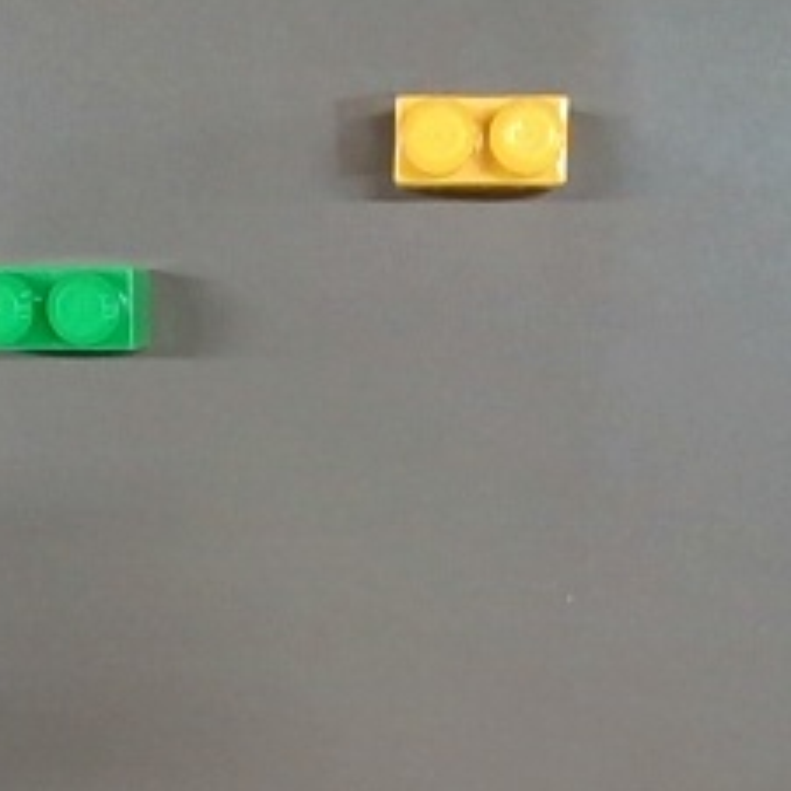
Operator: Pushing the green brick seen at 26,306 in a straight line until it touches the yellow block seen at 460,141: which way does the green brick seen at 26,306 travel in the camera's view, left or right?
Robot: right
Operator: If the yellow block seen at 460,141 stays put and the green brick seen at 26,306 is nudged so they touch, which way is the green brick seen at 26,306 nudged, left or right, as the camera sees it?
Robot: right
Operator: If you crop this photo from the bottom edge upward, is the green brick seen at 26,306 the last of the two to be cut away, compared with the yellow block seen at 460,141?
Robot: no
